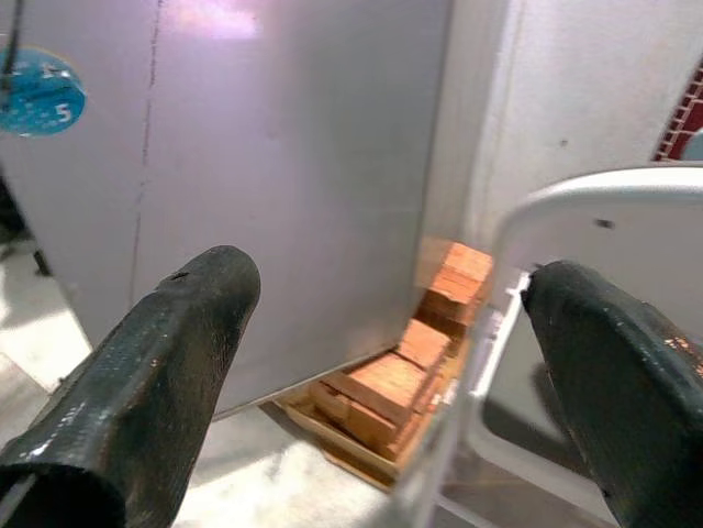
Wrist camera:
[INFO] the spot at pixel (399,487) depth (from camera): 81.1 cm.
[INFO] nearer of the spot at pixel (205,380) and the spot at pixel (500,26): The spot at pixel (205,380).
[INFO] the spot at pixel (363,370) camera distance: 79.4 cm.
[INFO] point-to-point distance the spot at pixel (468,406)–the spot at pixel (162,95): 43.4 cm.
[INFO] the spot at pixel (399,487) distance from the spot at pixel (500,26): 87.4 cm.
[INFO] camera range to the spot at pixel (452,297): 91.9 cm.
